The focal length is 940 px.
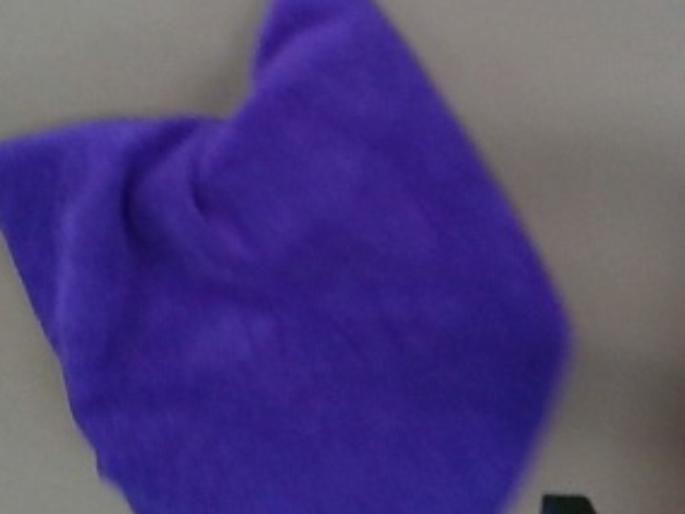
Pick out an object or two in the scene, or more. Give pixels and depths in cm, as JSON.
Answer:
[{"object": "cloth", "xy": [283, 317], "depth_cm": 37.9}]

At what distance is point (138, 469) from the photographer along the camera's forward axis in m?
0.392

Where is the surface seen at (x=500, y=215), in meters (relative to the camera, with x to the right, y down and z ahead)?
(0.061, -0.016, 0.363)

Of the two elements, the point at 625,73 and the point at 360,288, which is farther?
the point at 360,288

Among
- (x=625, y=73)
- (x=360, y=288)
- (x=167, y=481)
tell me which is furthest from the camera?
(x=167, y=481)

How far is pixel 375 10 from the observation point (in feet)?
1.105

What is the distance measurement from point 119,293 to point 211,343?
0.043 meters

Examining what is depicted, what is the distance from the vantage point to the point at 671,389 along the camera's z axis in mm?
390

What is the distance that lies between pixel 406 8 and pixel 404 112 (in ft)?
0.132

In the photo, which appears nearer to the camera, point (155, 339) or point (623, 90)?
point (623, 90)

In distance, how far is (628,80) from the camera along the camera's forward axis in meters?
0.349

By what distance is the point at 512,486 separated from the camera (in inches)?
15.87

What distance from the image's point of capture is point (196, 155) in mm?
342

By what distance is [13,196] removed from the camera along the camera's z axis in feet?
1.206

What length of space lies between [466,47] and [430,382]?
137 millimetres

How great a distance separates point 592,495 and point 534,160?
15.0cm

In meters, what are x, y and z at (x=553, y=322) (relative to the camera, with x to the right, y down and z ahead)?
(0.085, 0.025, 0.378)

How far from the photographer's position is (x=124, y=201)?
353 mm
